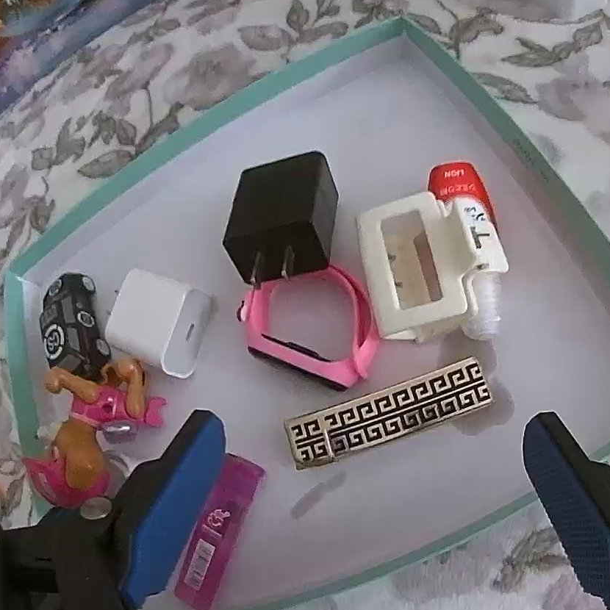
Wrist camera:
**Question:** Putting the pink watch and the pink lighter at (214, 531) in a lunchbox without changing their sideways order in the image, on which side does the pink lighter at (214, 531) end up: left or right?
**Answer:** left

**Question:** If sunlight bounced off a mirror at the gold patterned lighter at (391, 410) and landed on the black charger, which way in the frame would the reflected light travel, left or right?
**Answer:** left

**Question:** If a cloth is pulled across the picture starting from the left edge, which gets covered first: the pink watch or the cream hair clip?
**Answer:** the pink watch

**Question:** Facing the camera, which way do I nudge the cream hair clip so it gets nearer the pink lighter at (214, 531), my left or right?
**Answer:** right

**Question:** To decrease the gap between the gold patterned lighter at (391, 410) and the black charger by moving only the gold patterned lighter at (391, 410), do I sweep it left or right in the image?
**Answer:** left

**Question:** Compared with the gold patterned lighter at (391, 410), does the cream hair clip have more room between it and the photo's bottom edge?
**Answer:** yes

